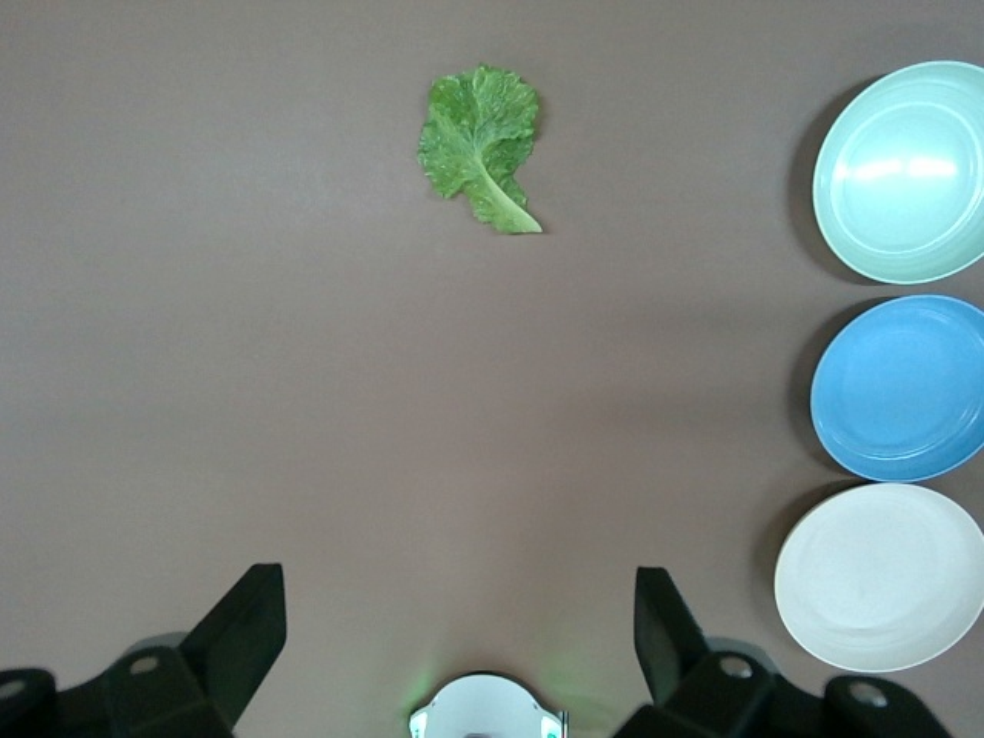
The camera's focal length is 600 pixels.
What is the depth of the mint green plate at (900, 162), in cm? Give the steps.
True size: about 19.4 cm
Edge pixels: (898, 71), (898, 283)
Apparent size = 283 - 71 = 212 px
Depth = focal length * true size / apparent size = 600 * 19.4 / 212 = 54.9 cm
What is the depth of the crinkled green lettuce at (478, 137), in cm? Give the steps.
True size: about 14.1 cm
Edge pixels: (476, 70), (481, 220)
Apparent size = sqrt((481 - 476)^2 + (220 - 70)^2) = 150 px
Depth = focal length * true size / apparent size = 600 * 14.1 / 150 = 56.4 cm
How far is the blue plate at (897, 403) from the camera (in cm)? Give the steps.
True size: about 19.6 cm
Edge pixels: (897, 299), (897, 480)
Apparent size = 480 - 299 = 181 px
Depth = focal length * true size / apparent size = 600 * 19.6 / 181 = 65.0 cm
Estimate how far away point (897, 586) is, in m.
0.674
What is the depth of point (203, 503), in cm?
69.8
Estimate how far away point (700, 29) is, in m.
0.556
